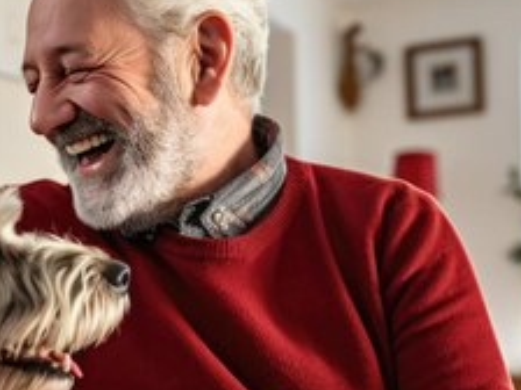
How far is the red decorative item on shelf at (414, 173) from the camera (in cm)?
630.1
